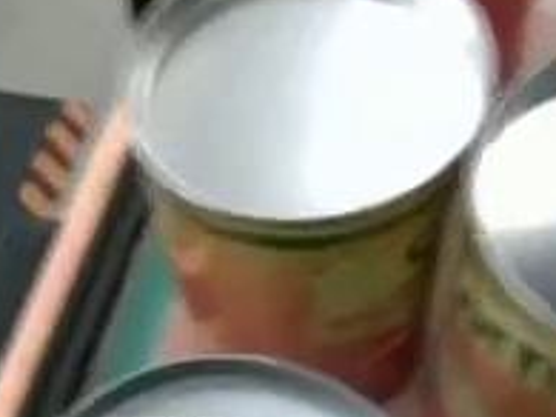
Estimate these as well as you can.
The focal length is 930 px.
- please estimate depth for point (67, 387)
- From where the picture was taken, point (67, 387) is about 395 mm away.
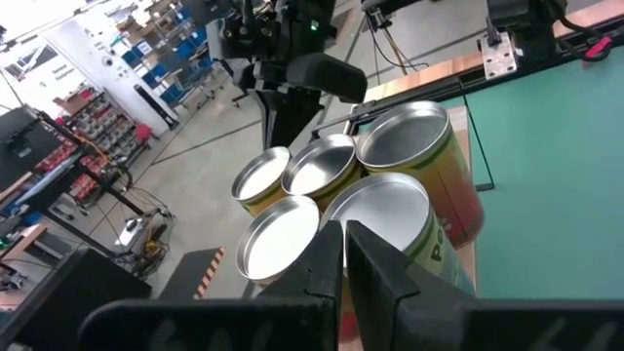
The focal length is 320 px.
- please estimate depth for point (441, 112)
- From where the picture was taken, point (441, 112) is about 207 mm away.
